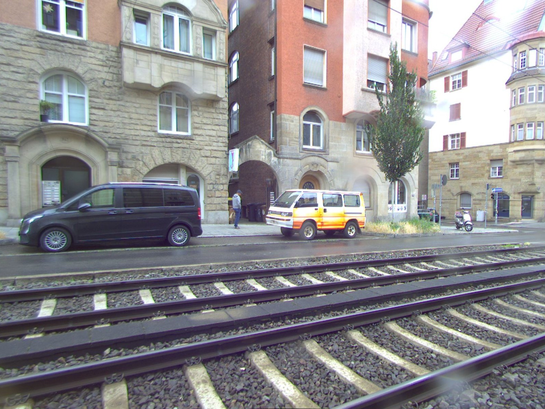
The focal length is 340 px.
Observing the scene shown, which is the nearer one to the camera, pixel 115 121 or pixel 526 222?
pixel 115 121

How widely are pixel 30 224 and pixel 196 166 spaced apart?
751cm

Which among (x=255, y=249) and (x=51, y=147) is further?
(x=51, y=147)

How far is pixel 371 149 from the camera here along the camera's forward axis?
1718cm

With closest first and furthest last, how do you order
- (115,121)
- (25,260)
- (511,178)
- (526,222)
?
(25,260), (115,121), (526,222), (511,178)

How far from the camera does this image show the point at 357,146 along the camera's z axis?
2390 centimetres

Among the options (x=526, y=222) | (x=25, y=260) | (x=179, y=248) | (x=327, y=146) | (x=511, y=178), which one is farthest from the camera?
(x=511, y=178)

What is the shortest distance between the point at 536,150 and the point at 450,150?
866 cm

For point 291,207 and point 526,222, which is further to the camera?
point 526,222

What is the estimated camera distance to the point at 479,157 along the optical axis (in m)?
34.6

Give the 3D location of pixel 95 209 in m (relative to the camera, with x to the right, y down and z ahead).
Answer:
(-4.93, 0.14, 9.70)

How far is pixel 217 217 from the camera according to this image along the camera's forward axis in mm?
16236

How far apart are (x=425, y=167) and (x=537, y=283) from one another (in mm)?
41721

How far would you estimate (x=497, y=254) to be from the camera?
10.5 metres

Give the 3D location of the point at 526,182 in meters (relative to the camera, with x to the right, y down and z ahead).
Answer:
(24.24, -2.06, 30.66)

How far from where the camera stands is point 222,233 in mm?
13429

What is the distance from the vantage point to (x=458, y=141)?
36564mm

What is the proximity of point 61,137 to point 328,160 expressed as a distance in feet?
41.9

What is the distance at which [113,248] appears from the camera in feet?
32.1

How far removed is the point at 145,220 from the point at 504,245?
506 inches

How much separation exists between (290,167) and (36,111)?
11.0 metres

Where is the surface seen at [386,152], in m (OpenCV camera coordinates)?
(5.82, -2.53, 16.75)

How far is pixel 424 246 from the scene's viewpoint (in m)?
10.5
